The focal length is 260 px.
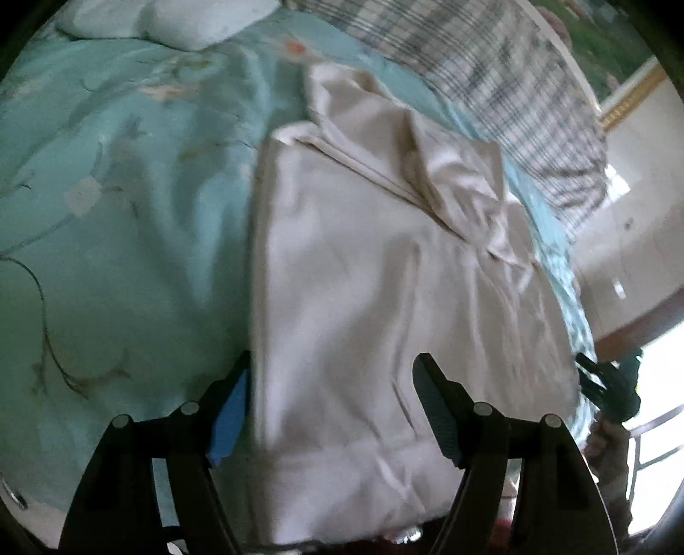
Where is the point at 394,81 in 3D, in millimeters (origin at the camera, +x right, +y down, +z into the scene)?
(113, -404, 394)

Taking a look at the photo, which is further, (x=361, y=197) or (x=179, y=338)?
(x=361, y=197)

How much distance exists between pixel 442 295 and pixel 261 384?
6.62 inches

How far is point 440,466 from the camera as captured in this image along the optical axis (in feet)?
0.46

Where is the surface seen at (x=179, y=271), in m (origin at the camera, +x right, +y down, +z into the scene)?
(-0.076, -0.008, 0.113)

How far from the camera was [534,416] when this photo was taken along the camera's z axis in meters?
0.23

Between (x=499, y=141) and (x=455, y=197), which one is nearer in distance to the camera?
(x=455, y=197)

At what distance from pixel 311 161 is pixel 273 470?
0.21 meters

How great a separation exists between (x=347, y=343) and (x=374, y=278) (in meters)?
0.05

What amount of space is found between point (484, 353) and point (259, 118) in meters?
0.29

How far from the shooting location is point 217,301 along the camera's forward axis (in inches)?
4.63

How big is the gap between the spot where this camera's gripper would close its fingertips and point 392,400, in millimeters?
48

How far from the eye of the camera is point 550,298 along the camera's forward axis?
36.0 centimetres

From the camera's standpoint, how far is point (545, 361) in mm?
287

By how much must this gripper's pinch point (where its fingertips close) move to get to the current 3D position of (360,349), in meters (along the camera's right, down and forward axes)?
(0.014, 0.000, 0.017)

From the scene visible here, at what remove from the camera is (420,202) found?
259 mm

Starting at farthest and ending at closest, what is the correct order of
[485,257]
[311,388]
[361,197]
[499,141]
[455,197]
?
[499,141]
[485,257]
[455,197]
[361,197]
[311,388]

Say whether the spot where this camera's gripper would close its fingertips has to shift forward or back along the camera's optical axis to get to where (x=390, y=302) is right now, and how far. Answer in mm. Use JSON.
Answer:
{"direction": "forward", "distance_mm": 46}

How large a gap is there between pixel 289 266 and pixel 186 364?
0.08 m

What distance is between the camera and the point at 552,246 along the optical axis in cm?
62.2

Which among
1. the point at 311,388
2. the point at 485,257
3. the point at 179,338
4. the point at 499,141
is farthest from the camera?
the point at 499,141

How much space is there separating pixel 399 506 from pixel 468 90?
727 millimetres

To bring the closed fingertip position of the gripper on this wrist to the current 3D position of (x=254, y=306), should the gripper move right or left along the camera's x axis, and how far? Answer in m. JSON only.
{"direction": "left", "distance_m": 0.039}

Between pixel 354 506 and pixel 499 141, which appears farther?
pixel 499 141

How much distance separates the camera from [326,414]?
0.392ft

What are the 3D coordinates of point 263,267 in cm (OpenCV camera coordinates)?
(-3.9, -1.1, 13.7)

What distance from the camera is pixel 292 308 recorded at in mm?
135
